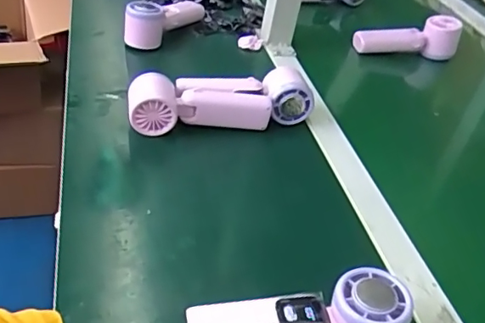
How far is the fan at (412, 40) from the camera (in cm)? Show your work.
Opposite edges: (354, 32), (459, 42)
Actual span ~ 17.2 cm
Span in pixels = sqrt((459 - 354)**2 + (42 - 32)**2) = 105 px
Focal length ~ 530 px
Distance = focal length * actual span / span in pixels = 530 * 17.2 / 105 = 86.8 cm
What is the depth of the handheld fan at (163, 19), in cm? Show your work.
Opposite edges: (124, 15), (204, 15)
Actual span ~ 12.6 cm
Span in pixels = 204 - 124 = 80 px
Distance = focal length * actual span / span in pixels = 530 * 12.6 / 80 = 83.5 cm
